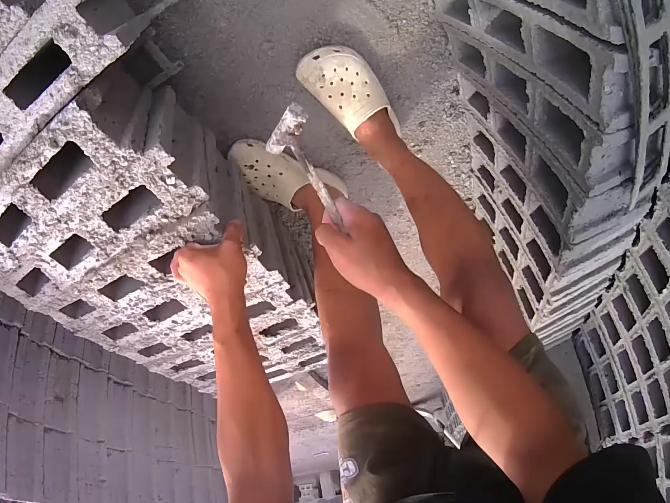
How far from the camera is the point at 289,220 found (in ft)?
2.50

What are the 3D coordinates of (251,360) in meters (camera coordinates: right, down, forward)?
(-0.090, 0.121, 0.358)

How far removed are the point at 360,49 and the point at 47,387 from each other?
0.98 meters

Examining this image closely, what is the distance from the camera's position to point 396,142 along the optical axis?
0.58 m

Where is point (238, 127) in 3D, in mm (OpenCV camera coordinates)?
(-171, -231, 585)

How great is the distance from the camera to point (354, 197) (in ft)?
2.60

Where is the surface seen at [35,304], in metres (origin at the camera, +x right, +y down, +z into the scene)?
(-0.488, 0.087, 0.398)

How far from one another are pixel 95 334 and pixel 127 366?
405 millimetres

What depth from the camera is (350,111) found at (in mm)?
550

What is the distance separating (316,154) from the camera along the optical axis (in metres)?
0.68

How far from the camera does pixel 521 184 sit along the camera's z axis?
0.56 metres

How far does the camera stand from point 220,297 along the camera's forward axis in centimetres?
36.2

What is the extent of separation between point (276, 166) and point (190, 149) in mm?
229

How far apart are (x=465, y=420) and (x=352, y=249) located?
0.20 metres

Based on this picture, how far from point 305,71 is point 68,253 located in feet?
1.51

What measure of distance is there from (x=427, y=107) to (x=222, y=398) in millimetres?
647

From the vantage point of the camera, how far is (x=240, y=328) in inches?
14.53

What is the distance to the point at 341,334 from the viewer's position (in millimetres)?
479
